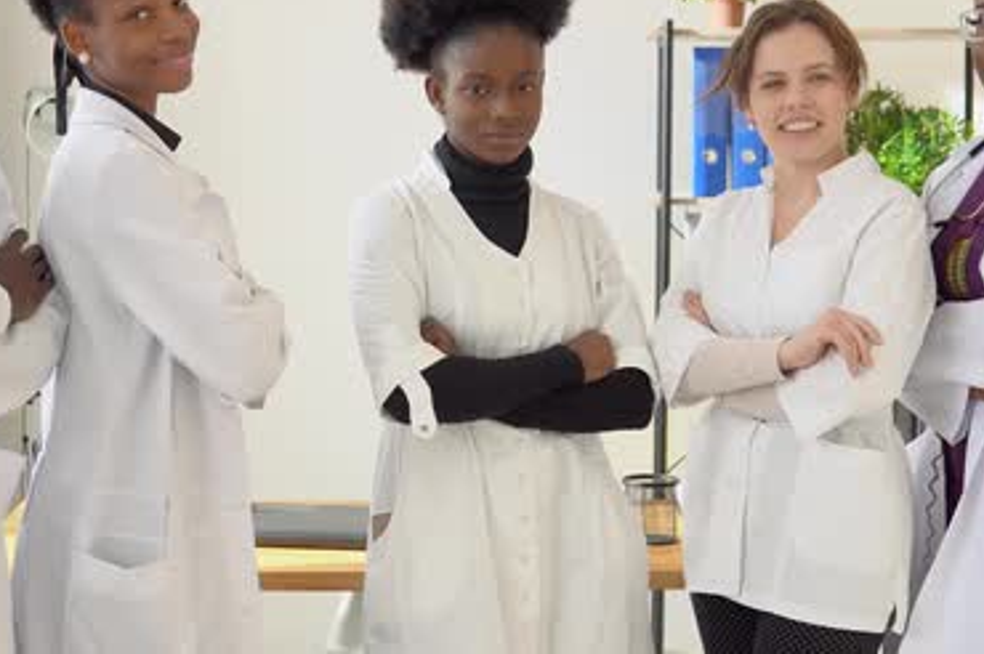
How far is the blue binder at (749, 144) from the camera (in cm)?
449.2
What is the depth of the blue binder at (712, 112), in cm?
452.7
